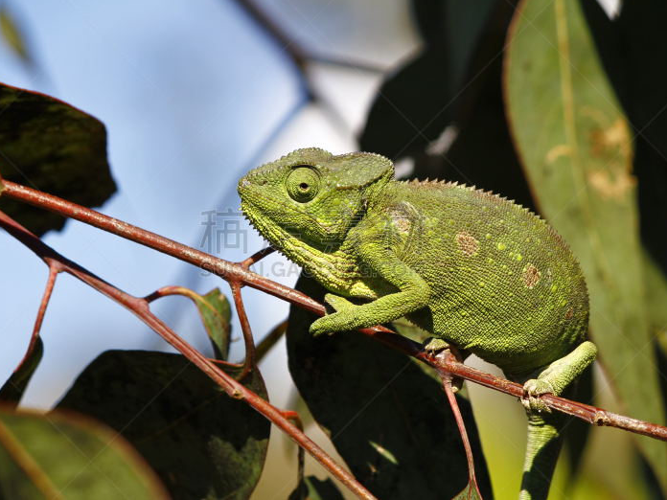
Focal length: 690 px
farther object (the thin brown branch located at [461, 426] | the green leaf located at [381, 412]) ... The green leaf.
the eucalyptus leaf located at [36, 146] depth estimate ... 0.186 m.
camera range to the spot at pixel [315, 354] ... 0.182 m.
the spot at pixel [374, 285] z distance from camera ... 0.181 m.
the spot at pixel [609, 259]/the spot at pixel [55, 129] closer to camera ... The spot at pixel [55, 129].
